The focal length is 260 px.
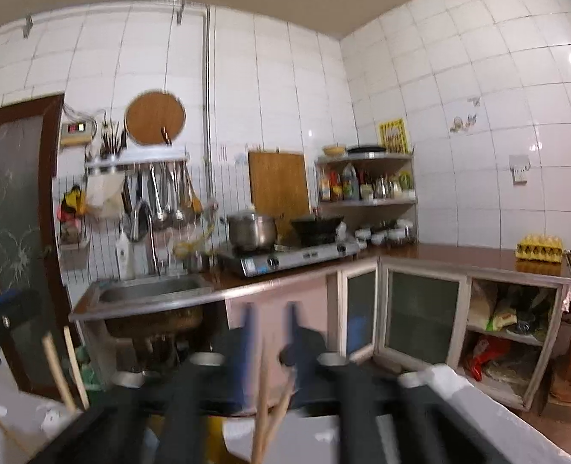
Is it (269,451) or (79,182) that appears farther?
(79,182)

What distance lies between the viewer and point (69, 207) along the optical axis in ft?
2.963

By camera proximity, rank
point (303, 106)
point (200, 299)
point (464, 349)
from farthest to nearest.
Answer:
point (303, 106), point (464, 349), point (200, 299)

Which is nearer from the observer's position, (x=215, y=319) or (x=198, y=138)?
(x=215, y=319)

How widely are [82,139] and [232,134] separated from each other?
3.034 ft

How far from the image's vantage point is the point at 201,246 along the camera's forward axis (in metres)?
1.428

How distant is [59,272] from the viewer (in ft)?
3.358

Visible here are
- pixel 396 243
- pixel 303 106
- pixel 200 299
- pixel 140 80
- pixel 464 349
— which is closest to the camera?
pixel 200 299

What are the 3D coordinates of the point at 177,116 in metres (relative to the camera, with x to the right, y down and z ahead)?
(-0.625, -0.691, 1.348)

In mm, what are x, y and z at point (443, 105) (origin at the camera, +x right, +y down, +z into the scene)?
(1115, -886, 1438)

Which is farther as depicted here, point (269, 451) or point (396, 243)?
point (396, 243)

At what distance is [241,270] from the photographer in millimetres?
1096

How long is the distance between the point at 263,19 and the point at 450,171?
1868 mm

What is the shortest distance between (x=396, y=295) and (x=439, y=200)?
77.0cm

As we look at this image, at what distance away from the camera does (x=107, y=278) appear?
116.7 centimetres

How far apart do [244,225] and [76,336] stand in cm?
119.0

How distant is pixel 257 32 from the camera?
1.629 meters

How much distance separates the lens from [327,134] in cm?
199.3

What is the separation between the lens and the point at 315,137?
192.2 centimetres

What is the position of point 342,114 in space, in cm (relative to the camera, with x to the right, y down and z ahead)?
(50.8, -102.1, 208.9)

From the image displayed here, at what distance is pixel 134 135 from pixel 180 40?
786mm

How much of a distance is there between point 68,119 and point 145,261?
97.1cm

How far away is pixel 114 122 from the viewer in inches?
45.29
